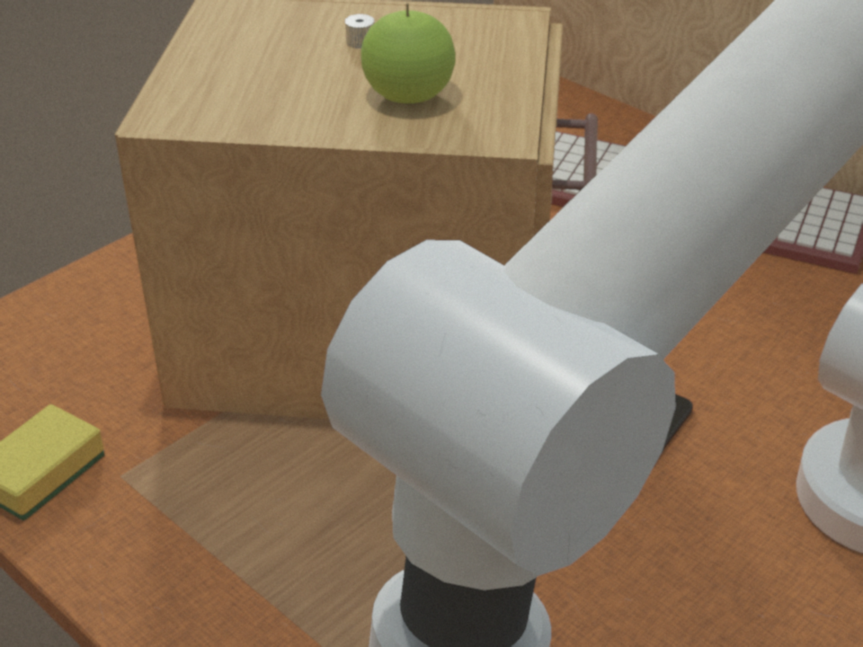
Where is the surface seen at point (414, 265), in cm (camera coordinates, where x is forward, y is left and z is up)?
(52.6, 0.7, 2.4)

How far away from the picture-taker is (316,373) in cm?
107.7

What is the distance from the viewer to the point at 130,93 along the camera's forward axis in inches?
118.70

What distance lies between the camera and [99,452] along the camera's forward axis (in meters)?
1.065

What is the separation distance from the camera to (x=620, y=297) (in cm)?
51.5

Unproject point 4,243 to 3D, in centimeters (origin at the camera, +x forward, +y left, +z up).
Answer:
(253.3, 84.4, 15.7)

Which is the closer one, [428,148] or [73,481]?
[428,148]

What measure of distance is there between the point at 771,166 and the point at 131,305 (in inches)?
32.13

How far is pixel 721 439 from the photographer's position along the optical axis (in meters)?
1.087

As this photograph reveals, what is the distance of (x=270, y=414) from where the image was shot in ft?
3.649

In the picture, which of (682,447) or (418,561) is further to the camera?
(682,447)

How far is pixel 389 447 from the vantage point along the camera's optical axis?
1.690 feet

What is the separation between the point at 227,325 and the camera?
105.5cm

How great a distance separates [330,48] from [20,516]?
0.454 m

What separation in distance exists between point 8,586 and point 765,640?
127.0cm

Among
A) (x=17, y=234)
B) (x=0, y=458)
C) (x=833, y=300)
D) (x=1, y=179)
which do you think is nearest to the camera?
(x=0, y=458)

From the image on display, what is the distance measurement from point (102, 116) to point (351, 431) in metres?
2.553
